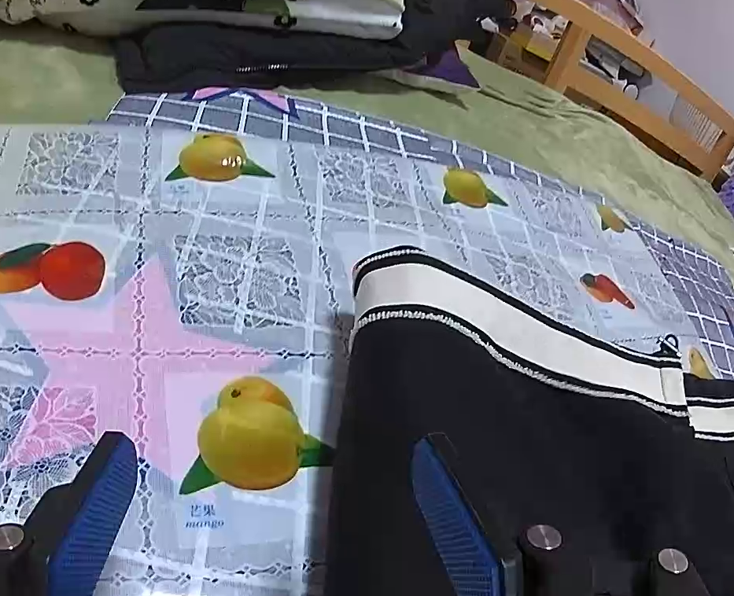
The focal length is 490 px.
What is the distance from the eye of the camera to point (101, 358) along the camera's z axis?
0.22m

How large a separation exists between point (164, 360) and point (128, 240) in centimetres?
9.7

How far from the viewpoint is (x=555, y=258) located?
46.1cm

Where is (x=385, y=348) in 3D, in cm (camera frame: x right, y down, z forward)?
(0.9, 2.5, 23.6)

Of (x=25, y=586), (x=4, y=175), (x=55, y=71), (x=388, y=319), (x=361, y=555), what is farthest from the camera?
(x=55, y=71)

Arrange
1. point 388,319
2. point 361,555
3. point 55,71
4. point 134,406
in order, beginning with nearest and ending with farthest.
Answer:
point 361,555 < point 134,406 < point 388,319 < point 55,71

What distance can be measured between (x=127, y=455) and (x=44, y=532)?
3.7 cm

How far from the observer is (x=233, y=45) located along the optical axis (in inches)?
19.14

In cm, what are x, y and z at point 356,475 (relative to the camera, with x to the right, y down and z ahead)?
(-0.3, 7.4, 19.3)

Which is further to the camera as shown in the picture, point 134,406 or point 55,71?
point 55,71

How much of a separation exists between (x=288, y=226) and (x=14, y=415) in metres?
0.23

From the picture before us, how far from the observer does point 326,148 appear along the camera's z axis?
16.74 inches

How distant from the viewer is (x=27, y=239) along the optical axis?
0.25 meters

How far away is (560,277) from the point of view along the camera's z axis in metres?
0.44

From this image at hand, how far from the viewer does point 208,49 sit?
0.47 m

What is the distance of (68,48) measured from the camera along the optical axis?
465mm

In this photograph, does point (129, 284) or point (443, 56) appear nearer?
point (129, 284)

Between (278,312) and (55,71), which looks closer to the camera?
(278,312)

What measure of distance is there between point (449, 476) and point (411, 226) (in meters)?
0.31

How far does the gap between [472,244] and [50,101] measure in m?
0.42

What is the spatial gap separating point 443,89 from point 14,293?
66.3 centimetres

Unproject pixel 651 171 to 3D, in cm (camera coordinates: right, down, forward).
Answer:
(67.7, -29.1, 96.6)

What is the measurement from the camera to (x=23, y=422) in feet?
0.58
